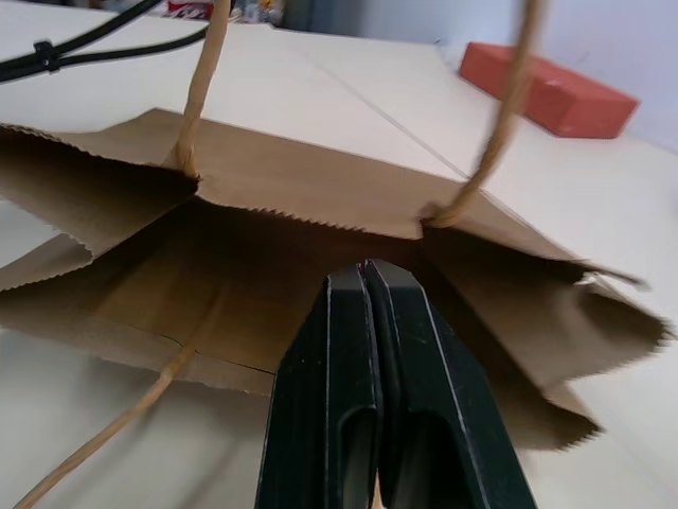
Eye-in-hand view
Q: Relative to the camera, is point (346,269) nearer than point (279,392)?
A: nope
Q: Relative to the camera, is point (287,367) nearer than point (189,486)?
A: yep
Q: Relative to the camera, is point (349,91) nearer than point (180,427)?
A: nope
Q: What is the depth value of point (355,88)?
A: 50.5cm
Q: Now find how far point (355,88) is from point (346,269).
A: 47.0cm
